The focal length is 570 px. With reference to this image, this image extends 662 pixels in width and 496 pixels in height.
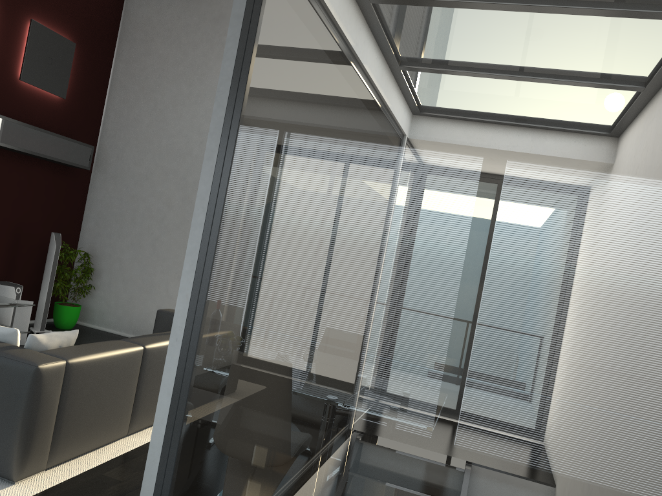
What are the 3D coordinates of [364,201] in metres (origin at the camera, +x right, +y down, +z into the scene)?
(0.11, -0.15, 1.85)

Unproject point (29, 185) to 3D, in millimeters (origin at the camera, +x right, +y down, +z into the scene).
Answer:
(-3494, -723, 6641)

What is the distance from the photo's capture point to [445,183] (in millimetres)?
1781

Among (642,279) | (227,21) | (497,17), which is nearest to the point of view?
(642,279)

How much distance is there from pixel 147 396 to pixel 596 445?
10.8 ft

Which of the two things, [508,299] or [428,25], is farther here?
[428,25]

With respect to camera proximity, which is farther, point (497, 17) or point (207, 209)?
point (207, 209)

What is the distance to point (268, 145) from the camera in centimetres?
195

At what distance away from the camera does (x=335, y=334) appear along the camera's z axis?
1851 mm

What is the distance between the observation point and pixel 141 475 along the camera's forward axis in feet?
11.4

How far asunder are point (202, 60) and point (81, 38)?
1.46m

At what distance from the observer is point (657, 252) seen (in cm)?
161

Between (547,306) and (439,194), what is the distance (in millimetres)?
461

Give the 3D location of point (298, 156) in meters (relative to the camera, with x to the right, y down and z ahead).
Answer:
(-0.11, -0.31, 1.92)

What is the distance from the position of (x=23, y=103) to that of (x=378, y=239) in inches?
235

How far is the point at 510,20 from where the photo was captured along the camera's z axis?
176 centimetres

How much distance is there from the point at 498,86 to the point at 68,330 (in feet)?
21.7

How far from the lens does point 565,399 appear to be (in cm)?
165

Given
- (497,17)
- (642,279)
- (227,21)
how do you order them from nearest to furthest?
1. (642,279)
2. (497,17)
3. (227,21)

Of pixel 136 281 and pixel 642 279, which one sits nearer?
pixel 642 279

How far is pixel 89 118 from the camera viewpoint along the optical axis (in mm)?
7366

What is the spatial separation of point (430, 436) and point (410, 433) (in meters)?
0.06

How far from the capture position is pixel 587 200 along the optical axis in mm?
1666
